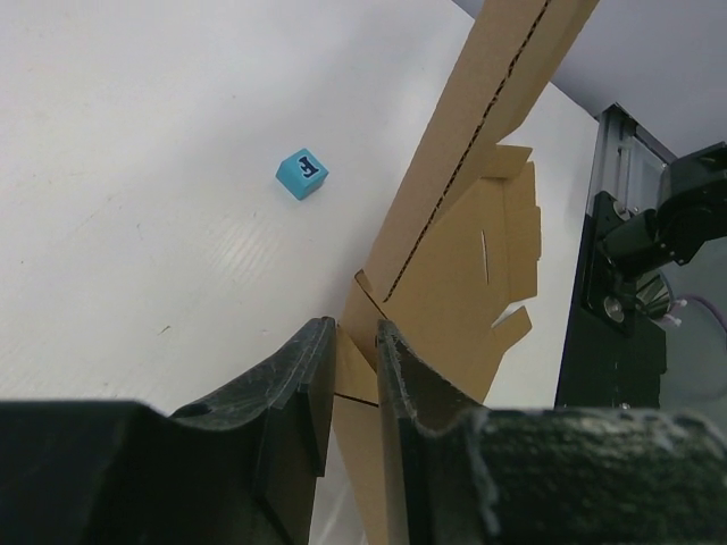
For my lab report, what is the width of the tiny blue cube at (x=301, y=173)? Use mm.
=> 32 mm
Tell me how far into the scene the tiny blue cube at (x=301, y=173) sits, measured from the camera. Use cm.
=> 35.1 cm
